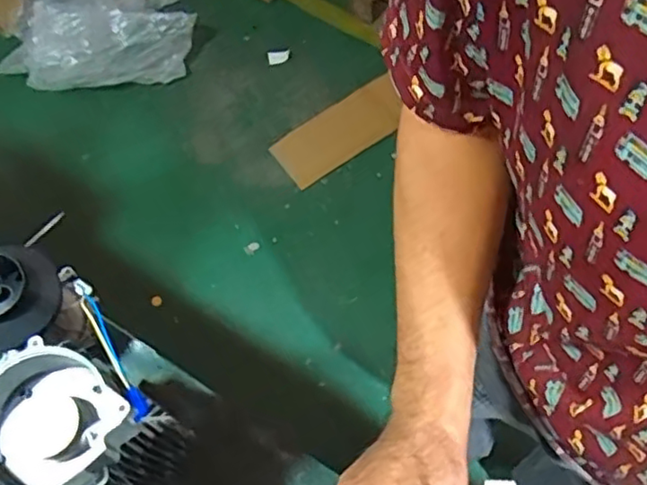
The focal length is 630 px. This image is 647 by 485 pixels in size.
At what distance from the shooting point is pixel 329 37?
192.0cm

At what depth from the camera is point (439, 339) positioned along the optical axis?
435 mm

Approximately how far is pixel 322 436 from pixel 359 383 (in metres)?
0.152

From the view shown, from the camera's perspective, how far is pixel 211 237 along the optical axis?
1.558m

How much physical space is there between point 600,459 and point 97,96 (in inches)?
64.38

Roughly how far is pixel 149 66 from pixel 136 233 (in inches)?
20.06

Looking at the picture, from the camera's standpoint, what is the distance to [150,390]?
706 mm

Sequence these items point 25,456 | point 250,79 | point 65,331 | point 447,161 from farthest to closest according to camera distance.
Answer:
point 250,79 → point 65,331 → point 25,456 → point 447,161

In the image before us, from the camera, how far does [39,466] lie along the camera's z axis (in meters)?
0.508

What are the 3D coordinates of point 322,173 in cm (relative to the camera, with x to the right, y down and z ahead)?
(-0.2, -18.1, 169.3)

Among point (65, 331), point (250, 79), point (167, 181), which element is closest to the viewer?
point (65, 331)

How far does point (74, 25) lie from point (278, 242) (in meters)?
0.769

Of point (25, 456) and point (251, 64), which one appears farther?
point (251, 64)

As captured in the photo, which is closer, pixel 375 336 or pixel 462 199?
pixel 462 199

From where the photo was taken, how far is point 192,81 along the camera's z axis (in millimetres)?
1748

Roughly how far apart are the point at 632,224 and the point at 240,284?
1.298m

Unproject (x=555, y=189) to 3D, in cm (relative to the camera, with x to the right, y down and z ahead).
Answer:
(10.4, -2.4, 28.2)

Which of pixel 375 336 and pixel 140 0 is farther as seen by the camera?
pixel 140 0

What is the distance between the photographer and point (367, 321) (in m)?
1.500

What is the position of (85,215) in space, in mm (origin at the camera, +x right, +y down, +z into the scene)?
(-553, -62, 1488)

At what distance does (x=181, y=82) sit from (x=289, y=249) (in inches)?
22.30

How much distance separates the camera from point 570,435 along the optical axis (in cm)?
39.6

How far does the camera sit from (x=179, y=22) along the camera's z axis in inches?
66.47
